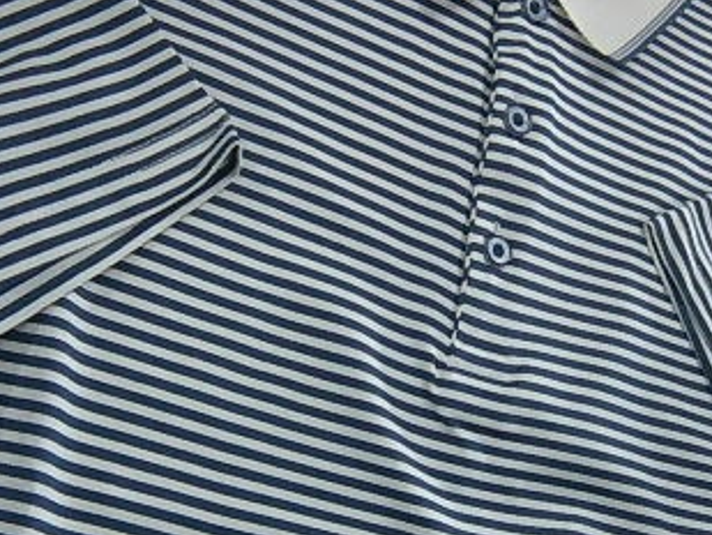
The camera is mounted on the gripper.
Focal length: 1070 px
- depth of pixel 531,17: 16.3 inches
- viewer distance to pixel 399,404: 14.0 inches
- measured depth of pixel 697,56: 17.7 inches
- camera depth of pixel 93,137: 13.2 inches
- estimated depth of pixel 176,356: 13.0 inches
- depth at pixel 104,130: 13.3 inches
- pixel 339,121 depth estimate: 14.7 inches
